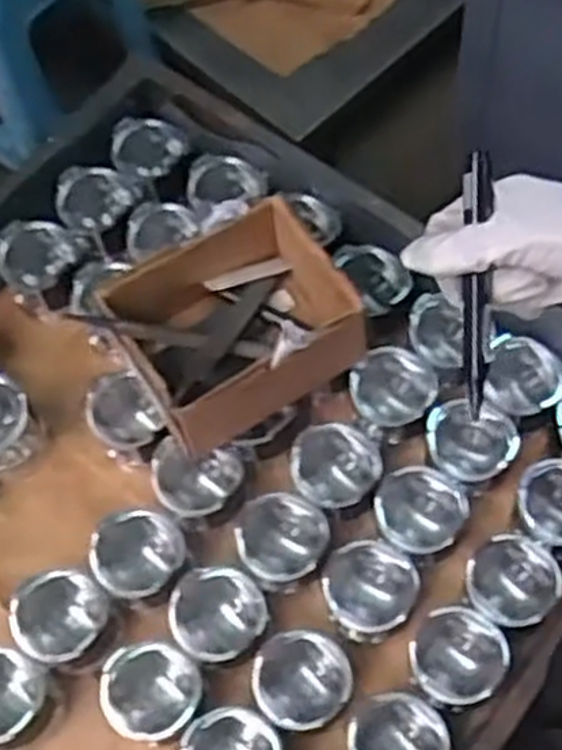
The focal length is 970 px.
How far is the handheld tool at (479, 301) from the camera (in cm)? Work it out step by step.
Opposite edges: (478, 150), (474, 418)
Physical size parallel to the image plane ≈ 13.9 cm
Apparent size = √((478 - 474)² + (418 - 150)²) = 268 px
Distance = focal length · physical size / apparent size = 970 · 13.9 / 268 = 50.3 cm
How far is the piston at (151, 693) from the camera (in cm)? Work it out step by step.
Opposite edges: (98, 693), (203, 693)
Physical size parallel to the image plane ≈ 9.2 cm
Apparent size = 203 - 98 = 105 px
Distance = focal length · physical size / apparent size = 970 · 9.2 / 105 = 85.0 cm
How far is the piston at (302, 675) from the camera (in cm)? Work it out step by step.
Opposite edges: (250, 681), (354, 681)
Physical size parallel to the image plane ≈ 9.0 cm
Apparent size = 354 - 250 = 104 px
Distance = focal length · physical size / apparent size = 970 · 9.0 / 104 = 83.9 cm
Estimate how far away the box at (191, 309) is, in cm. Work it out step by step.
Opposite edges: (148, 387), (343, 274)
Physical size parallel to the image plane ≈ 20.8 cm
Apparent size = √((343 - 148)² + (387 - 274)²) = 225 px
Distance = focal length · physical size / apparent size = 970 · 20.8 / 225 = 89.7 cm
